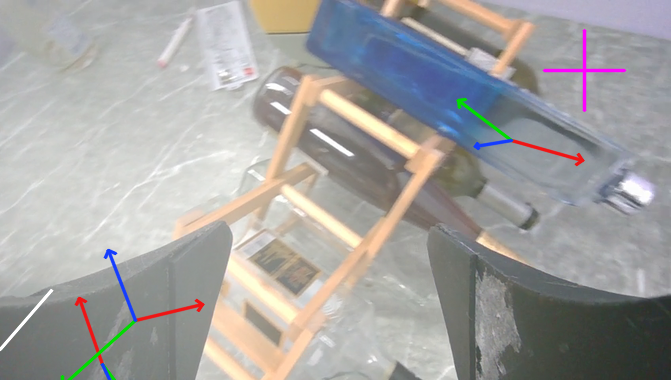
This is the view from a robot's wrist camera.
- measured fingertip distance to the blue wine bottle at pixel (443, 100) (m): 0.185
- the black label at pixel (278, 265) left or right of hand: left
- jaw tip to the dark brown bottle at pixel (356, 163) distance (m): 0.192
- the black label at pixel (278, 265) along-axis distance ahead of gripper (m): 0.062
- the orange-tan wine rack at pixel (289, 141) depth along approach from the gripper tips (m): 0.155
